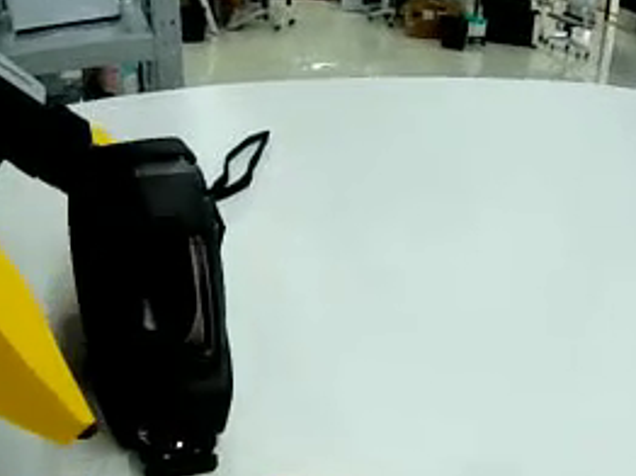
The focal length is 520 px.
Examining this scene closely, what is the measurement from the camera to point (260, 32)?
4291mm

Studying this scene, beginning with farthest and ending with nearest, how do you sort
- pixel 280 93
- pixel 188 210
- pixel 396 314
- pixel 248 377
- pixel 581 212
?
1. pixel 280 93
2. pixel 581 212
3. pixel 396 314
4. pixel 248 377
5. pixel 188 210

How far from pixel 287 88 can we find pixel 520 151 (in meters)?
0.230

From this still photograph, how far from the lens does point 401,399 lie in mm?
190

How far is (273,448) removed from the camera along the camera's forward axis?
0.166 meters

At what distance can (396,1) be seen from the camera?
480.9 centimetres

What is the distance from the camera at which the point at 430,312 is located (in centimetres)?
23.4

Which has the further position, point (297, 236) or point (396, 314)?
point (297, 236)

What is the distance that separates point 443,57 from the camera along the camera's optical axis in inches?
158.13

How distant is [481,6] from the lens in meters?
4.475

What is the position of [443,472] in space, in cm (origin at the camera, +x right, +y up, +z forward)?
(4.7, -7.9, 16.4)

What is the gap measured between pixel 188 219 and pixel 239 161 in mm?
213

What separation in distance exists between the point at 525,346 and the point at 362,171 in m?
0.171

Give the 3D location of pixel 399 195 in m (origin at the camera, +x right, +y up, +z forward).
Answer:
(0.052, 0.027, 0.324)

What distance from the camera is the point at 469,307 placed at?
0.786ft

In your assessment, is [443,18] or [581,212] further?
[443,18]

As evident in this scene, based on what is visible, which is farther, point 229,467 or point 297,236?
point 297,236

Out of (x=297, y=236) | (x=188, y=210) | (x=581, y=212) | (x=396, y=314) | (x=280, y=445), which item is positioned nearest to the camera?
(x=188, y=210)

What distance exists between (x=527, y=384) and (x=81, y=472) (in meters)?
0.177

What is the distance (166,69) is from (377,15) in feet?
15.348

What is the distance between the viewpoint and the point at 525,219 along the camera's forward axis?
316mm

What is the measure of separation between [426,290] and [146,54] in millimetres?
796

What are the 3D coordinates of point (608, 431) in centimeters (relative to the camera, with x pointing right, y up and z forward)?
(12.7, -7.7, 18.1)
